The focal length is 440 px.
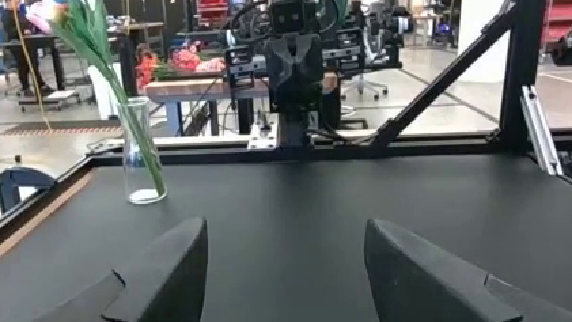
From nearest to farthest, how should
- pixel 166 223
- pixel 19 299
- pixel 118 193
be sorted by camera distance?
pixel 19 299
pixel 166 223
pixel 118 193

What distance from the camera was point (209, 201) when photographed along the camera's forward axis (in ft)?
2.032

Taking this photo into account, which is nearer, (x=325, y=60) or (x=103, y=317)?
(x=103, y=317)

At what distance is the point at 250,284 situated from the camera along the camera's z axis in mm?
429

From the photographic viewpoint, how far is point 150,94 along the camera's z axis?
1795mm

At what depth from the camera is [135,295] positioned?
6.5cm

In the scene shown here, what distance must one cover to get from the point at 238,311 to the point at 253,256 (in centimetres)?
9.5

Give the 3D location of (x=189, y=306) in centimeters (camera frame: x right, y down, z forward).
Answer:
(-1.9, 2.8, 8.3)

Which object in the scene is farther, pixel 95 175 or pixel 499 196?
pixel 95 175

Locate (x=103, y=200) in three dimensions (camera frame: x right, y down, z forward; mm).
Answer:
(-274, 59, 642)

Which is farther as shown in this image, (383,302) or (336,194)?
(336,194)

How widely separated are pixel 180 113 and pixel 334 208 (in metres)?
1.408

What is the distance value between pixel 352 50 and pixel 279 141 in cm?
24.4

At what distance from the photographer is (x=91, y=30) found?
0.572 meters

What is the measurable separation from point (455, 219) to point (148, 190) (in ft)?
1.367

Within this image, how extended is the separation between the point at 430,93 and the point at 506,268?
1.240ft

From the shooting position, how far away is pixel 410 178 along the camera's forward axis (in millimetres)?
672

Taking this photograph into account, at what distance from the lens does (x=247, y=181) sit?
2.255 feet

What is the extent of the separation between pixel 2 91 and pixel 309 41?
5.928 meters

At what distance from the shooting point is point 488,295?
0.229 ft

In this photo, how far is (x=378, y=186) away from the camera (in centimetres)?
64.3

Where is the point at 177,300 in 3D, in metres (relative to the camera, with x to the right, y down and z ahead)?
(-0.019, 0.024, 0.074)

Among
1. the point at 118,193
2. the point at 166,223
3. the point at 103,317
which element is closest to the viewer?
the point at 103,317
